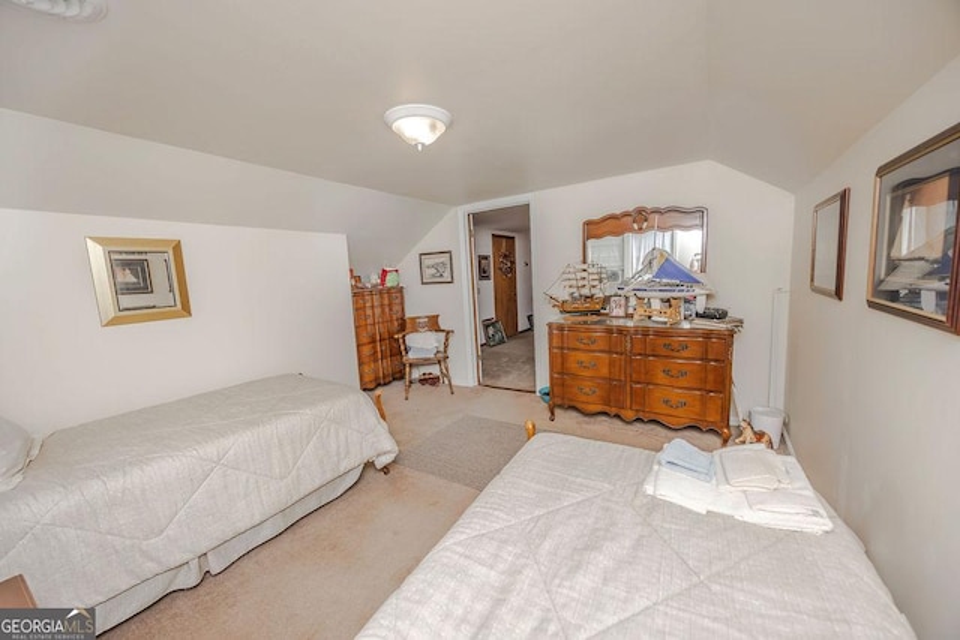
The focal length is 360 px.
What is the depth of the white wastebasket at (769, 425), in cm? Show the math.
Edges: (774, 407), (774, 449)
Physical size ≈ 31.6 cm
Size in pixels = 449 − 407 = 42 px
Distance = focal length × physical size ÷ size in pixels = 360 × 31.6 ÷ 42 = 270.9 cm
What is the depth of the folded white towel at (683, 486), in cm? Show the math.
Edges: (646, 477), (713, 501)
Physical size ≈ 24.3 cm
Size in pixels = √((713 − 646)² + (501 − 477)²) = 71 px
Distance = focal length × physical size ÷ size in pixels = 360 × 24.3 ÷ 71 = 123.2 cm
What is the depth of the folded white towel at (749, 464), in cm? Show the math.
Edges: (718, 465), (783, 466)
Physical size ≈ 22.4 cm
Size in pixels = √((783 − 718)² + (466 − 465)²) = 65 px
Distance = focal length × physical size ÷ size in pixels = 360 × 22.4 ÷ 65 = 124.1 cm
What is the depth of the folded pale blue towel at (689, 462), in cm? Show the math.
Edges: (659, 451), (714, 474)
Physical size ≈ 22.4 cm
Size in pixels = √((714 − 659)² + (474 − 451)²) = 60 px
Distance = focal length × physical size ÷ size in pixels = 360 × 22.4 ÷ 60 = 134.4 cm
